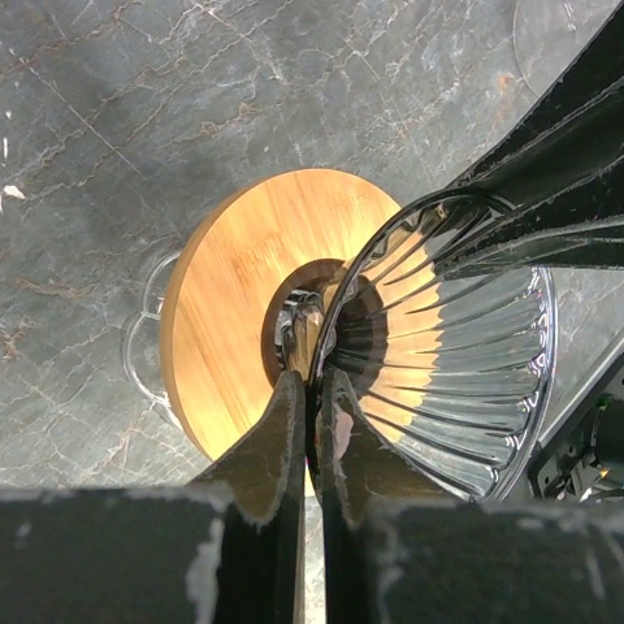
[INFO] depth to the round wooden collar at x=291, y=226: 0.19 meters
